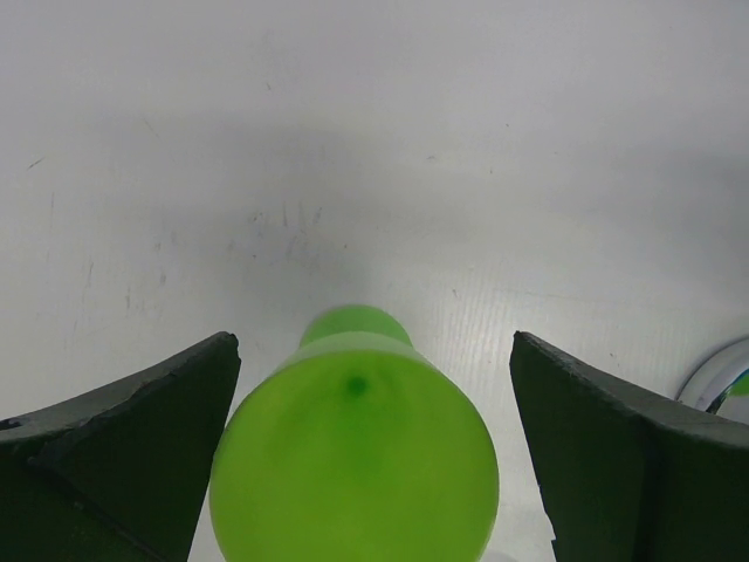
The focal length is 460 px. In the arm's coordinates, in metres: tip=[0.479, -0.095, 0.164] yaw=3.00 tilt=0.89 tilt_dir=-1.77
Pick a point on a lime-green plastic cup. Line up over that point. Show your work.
Lime-green plastic cup: pixel (357, 457)
Going straight down, the gripper lands at: (375, 341)
Gap right in the image ~ -0.006 m
Gap up in the image ~ -0.029 m
Image right, in the arm's axes = (cos(yaw), sin(yaw)) = (cos(3.00), sin(3.00)) = (-0.990, 0.141)
Image up, in the arm's axes = (-sin(yaw), cos(yaw)) = (-0.141, -0.990)
Move = gap right * image right + gap up * image up = -0.006 * (-0.990, 0.141) + (-0.029) * (-0.141, -0.990) = (0.010, 0.028) m
New position = tip + move = (0.479, -0.095) + (0.010, 0.028) = (0.489, -0.067) m
Distance to move = sqrt(0.010**2 + 0.028**2) = 0.030 m
Lined up to begin with (within 0.02 m)? 0.030 >= 0.02, so no
